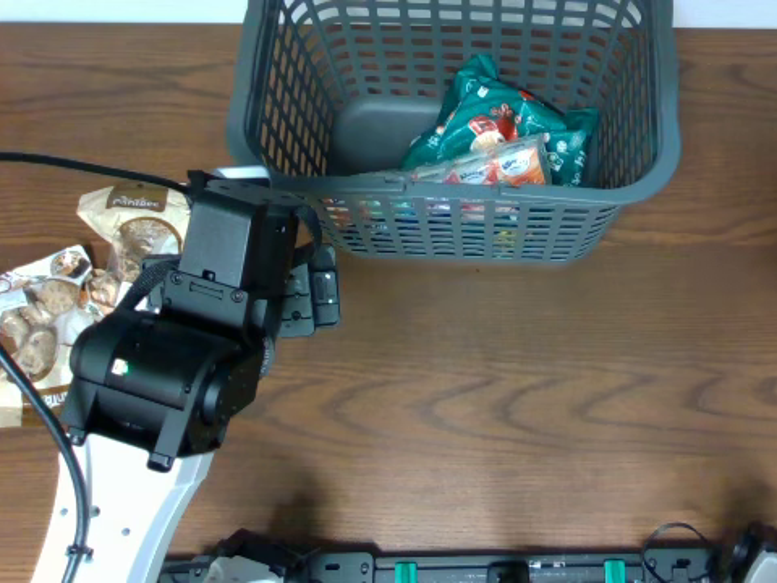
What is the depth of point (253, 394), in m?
0.44
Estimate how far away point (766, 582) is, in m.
0.65
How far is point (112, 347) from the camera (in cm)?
38.5
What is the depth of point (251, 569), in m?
0.66
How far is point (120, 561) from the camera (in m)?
0.37
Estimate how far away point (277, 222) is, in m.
0.44
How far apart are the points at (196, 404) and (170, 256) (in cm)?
19.9
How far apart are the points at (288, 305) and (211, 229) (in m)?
0.15
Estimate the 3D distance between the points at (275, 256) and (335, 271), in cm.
13.9
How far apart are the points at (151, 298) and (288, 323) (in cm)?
10.5
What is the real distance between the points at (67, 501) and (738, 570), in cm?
59.5
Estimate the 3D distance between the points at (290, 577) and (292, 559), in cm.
1.7
